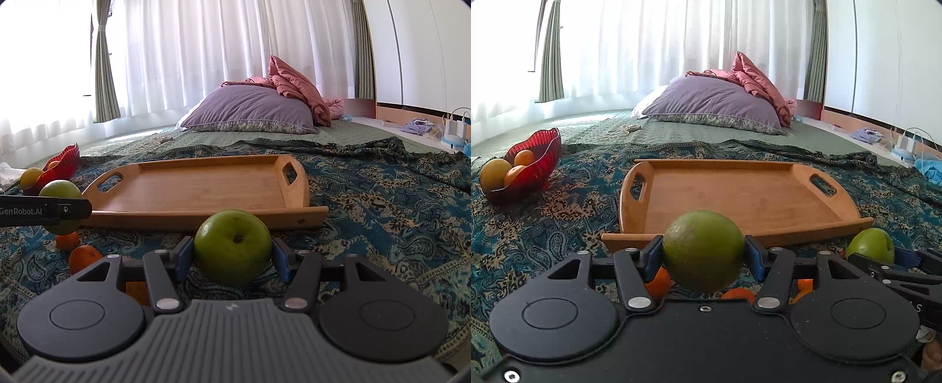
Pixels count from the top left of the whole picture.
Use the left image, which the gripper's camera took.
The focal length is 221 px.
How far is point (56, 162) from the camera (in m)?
0.474
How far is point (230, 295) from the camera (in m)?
0.161
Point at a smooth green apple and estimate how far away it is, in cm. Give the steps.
Location: (232, 246)
Edges: (193, 242), (271, 252)
Span in the image = sqrt((271 - 193)^2 + (252 - 242)^2) = 79 px
True span ≈ 4.5 cm
Depth = focal length * true span / span in the image = 221 * 4.5 / 79 = 12.6 cm
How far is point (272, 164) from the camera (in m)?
0.456
